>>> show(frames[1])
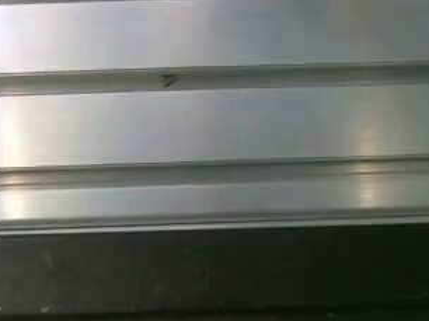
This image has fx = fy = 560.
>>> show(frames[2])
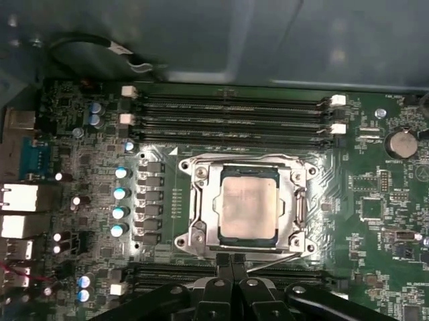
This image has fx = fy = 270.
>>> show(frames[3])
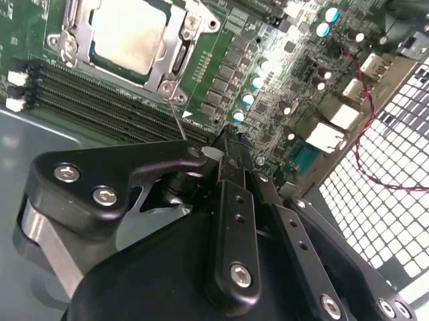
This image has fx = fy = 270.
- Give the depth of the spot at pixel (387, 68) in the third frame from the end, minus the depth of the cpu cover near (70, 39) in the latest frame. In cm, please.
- 7.6 cm
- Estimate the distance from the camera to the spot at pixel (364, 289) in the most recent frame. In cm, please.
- 8.1 cm
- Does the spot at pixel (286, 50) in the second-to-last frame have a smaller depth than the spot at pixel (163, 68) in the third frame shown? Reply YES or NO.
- YES
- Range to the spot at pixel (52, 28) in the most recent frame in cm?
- 17.7 cm
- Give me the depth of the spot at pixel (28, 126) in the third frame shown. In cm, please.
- 20.2 cm
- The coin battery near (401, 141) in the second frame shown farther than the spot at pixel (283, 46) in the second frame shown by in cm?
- 4.5 cm
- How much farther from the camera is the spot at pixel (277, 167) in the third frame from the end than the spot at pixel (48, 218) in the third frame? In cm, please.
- 17.5 cm
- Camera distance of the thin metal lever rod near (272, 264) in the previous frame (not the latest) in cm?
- 19.0 cm
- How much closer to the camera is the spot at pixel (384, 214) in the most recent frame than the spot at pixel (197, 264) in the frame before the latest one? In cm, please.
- 5.3 cm
